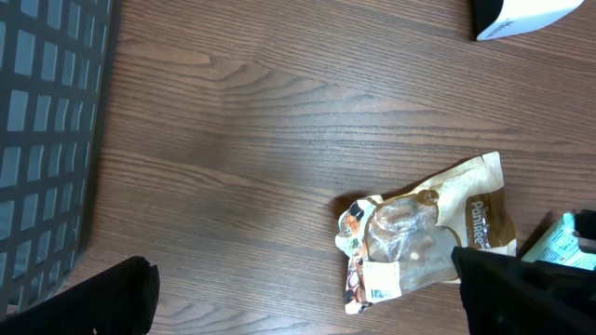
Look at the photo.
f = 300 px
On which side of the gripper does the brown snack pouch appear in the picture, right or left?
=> Right
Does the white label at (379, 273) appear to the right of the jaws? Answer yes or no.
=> Yes
